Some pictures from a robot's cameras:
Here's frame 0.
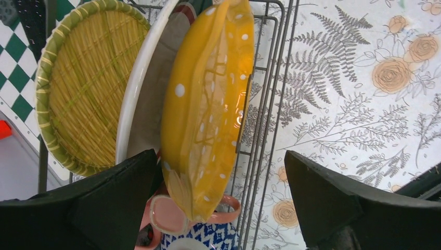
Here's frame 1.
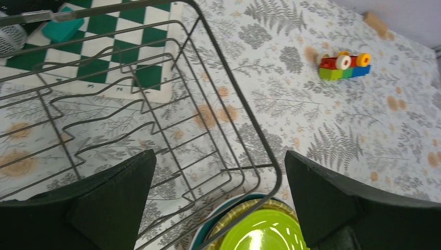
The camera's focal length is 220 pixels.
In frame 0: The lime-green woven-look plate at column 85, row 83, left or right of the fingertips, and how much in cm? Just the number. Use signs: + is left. +12.5
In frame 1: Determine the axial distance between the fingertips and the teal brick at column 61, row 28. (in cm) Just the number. 20.5
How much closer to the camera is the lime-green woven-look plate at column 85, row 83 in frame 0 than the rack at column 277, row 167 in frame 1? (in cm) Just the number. 4.3
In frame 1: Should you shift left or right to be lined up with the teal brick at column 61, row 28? left
